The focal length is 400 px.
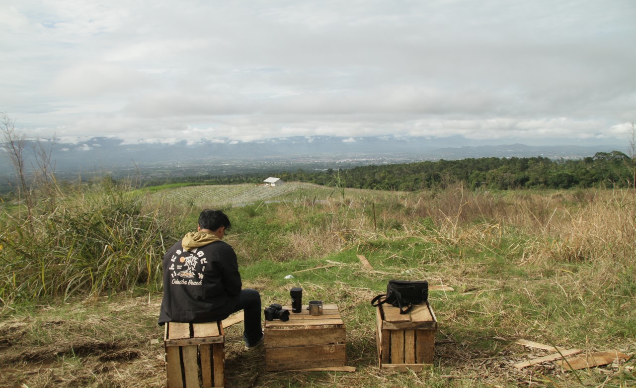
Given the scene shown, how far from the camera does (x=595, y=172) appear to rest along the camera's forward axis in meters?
16.2

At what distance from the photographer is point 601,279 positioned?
4.95 m

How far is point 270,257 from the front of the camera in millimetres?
8586

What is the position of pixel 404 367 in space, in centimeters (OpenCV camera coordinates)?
(74, 149, 343)

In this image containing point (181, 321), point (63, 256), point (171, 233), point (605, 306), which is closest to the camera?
point (181, 321)

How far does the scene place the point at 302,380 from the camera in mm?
3379

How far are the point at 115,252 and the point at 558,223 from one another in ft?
27.7

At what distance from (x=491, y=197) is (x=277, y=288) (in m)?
7.88

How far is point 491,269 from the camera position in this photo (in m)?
6.28

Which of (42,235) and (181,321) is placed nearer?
(181,321)

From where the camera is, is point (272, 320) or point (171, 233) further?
point (171, 233)

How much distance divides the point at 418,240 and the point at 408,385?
5087 mm

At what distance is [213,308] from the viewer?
3328 mm

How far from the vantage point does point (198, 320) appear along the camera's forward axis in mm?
3314

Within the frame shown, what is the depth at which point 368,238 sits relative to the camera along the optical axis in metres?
8.29

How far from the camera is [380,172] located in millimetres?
22156

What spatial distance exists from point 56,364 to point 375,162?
1483 inches

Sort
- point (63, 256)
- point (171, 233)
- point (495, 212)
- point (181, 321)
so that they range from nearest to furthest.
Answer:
point (181, 321) → point (63, 256) → point (171, 233) → point (495, 212)

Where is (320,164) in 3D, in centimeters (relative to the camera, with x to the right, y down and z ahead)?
(27, -354, 4866)

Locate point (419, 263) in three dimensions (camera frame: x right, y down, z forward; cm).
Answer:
(174, 119, 682)

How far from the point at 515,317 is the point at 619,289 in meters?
1.50

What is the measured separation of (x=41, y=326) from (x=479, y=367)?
449cm
